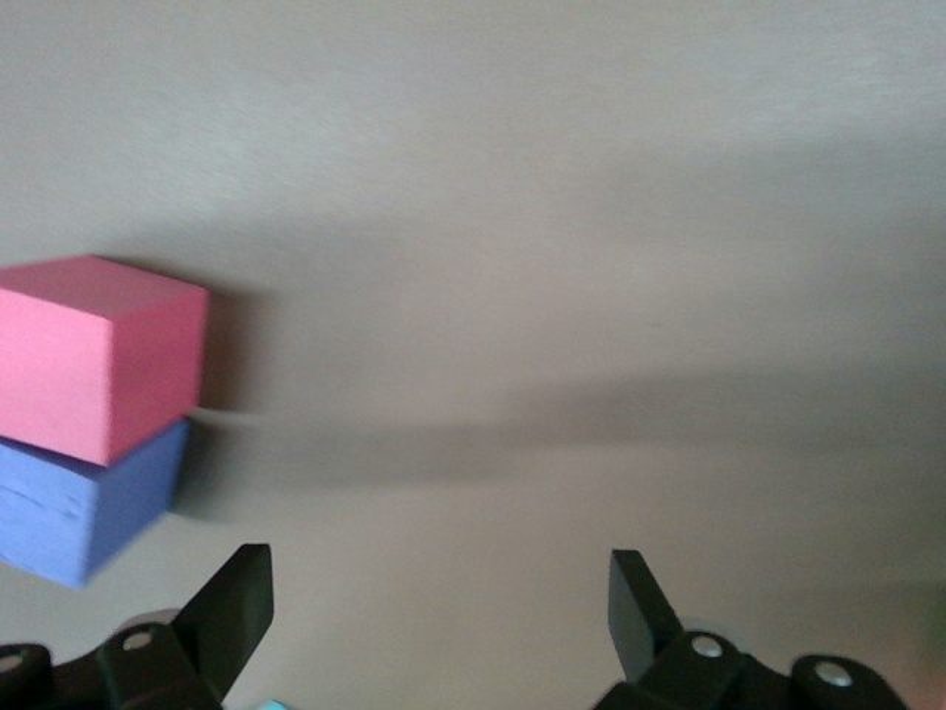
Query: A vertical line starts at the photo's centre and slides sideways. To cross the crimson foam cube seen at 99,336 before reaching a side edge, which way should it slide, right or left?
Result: Left
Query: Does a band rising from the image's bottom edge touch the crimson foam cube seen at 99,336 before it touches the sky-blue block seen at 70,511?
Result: No
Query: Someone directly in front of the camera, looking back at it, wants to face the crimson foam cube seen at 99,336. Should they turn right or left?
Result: Right
